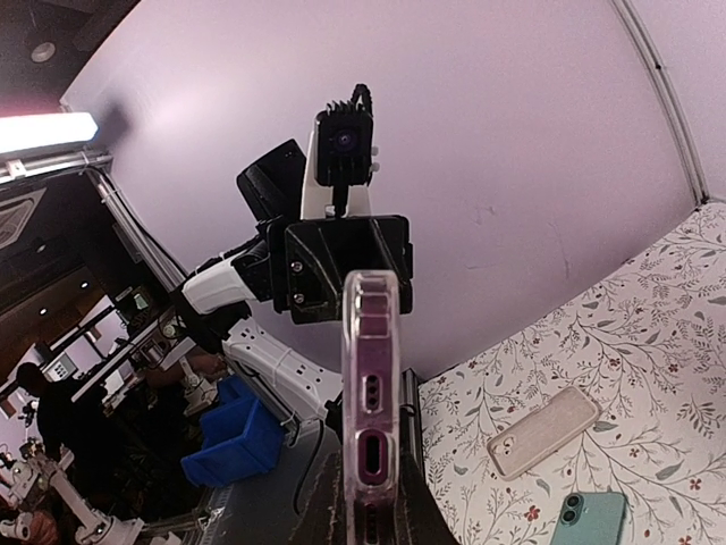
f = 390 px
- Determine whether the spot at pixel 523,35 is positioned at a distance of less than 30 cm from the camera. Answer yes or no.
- No.
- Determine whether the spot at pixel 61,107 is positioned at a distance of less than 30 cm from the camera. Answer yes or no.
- No.
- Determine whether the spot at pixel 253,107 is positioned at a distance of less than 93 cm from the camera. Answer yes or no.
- Yes.
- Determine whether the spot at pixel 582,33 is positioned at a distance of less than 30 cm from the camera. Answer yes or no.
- No.
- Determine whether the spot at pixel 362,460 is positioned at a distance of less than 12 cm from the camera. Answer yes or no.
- Yes.
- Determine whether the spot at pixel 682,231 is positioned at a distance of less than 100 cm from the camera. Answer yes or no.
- Yes.
